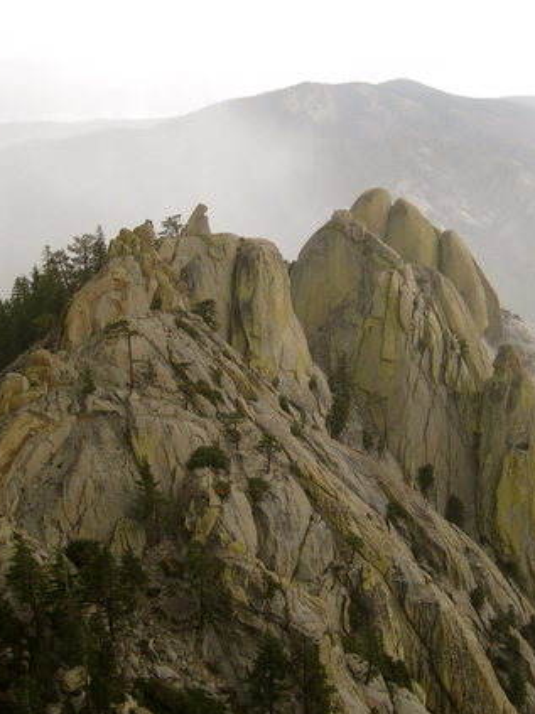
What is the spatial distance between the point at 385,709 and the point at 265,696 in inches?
404

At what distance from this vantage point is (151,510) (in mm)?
51872

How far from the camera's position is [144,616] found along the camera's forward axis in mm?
46003

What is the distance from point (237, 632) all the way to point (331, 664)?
659 centimetres

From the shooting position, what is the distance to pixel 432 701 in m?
58.8

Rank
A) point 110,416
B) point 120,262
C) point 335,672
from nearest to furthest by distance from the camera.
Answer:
point 335,672 → point 110,416 → point 120,262

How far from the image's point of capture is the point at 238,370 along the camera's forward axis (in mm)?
73773

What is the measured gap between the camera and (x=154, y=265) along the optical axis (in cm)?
7859

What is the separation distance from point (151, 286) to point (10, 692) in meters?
45.2

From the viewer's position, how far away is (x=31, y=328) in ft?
261

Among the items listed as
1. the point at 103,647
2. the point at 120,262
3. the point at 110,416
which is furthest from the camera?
the point at 120,262

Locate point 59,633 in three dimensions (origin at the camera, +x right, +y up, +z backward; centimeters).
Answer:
(-1092, -1460, -3956)

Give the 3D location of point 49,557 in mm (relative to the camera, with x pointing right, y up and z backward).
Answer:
(-13316, -12316, -45952)

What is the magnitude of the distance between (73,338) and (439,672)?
1641 inches

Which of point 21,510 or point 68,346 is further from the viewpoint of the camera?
point 68,346

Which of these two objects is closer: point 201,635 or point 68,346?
point 201,635

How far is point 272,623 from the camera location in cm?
4850

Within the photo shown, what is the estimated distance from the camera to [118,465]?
53.7m

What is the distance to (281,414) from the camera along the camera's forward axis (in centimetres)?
7327

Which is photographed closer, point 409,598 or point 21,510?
point 21,510

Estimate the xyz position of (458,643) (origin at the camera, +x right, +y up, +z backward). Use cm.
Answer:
(1564, -2353, -6009)

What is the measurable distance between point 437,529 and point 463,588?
6.44 meters

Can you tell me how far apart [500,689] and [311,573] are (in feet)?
65.2
